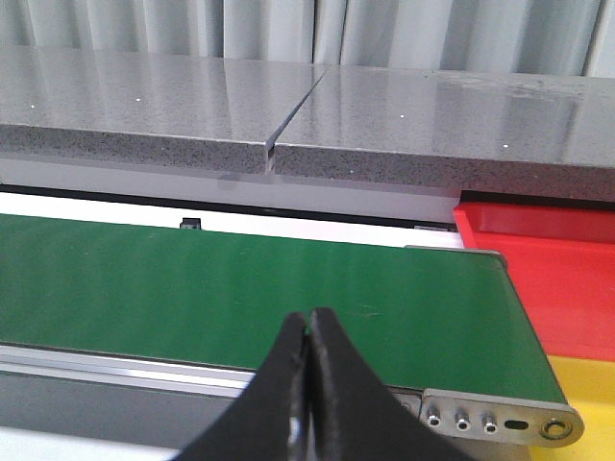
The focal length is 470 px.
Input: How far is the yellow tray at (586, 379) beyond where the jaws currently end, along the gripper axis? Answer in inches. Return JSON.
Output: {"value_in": 6.5}
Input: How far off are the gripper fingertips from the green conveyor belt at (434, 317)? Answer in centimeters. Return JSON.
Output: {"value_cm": 20.4}
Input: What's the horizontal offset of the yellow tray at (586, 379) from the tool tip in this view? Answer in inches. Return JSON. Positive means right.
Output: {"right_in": 7.5}
